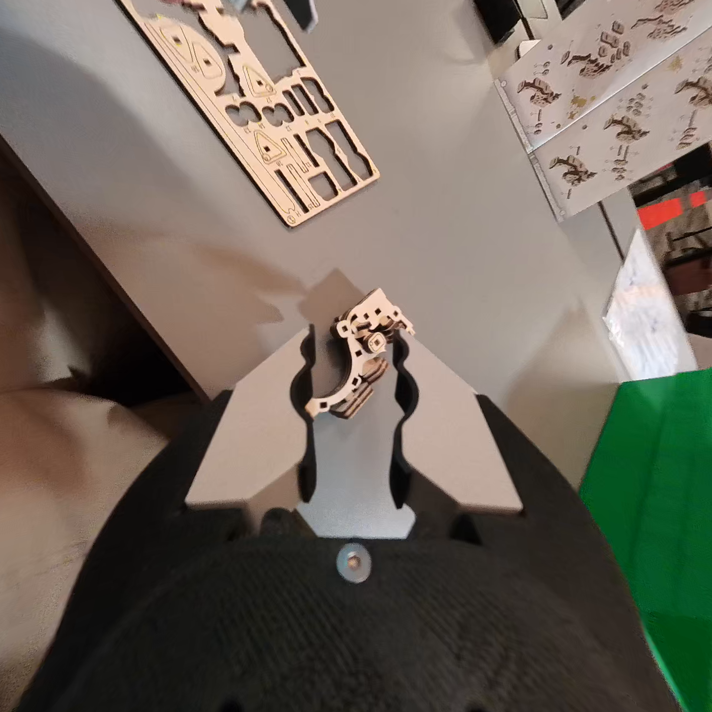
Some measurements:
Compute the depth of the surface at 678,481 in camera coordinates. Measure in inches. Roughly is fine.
10 in

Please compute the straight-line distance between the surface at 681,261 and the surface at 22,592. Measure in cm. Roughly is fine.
487 cm

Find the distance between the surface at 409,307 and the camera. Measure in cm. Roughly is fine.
21 cm

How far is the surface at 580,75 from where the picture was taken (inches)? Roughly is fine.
12 in

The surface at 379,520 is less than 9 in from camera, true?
Yes

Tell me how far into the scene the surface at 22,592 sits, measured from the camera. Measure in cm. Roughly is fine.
13 cm

